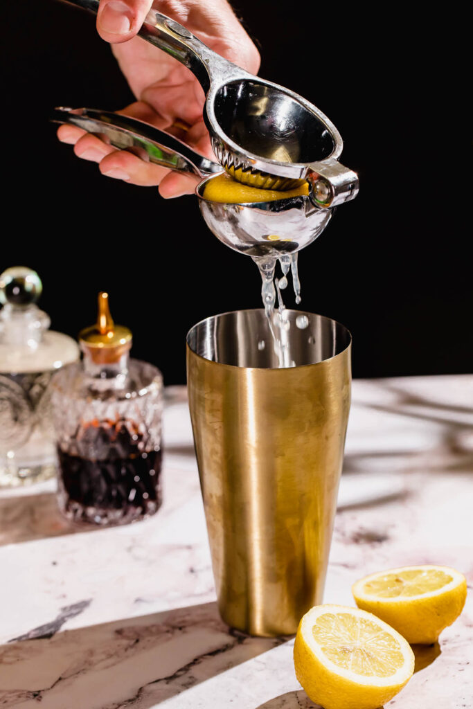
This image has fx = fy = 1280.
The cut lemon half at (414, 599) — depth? Approximately 672 millimeters.
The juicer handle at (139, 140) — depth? Approximately 742 millimeters.
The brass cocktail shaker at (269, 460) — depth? Approximately 664 millimeters.
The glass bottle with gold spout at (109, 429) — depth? Approximately 821 millimeters.
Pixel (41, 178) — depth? Approximately 1061 millimeters.
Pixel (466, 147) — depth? Approximately 1100 millimeters.
